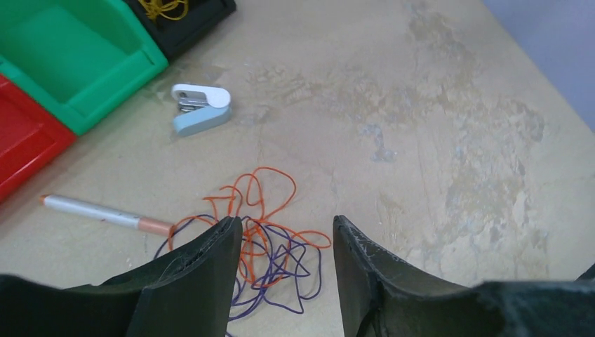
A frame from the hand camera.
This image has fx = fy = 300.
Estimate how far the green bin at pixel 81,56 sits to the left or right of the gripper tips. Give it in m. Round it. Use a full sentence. To be in line with the green bin at pixel 81,56, the fingertips should slide 0.25 m to the left.
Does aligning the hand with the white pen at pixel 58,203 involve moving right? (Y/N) N.
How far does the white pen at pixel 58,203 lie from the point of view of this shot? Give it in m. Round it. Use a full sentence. The white pen at pixel 58,203 is at a depth of 0.28 m.
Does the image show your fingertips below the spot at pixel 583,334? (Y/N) N.
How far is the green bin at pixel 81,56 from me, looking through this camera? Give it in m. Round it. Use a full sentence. In camera coordinates, the green bin at pixel 81,56 has a depth of 0.34 m.
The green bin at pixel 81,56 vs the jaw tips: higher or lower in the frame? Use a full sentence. The green bin at pixel 81,56 is higher in the frame.
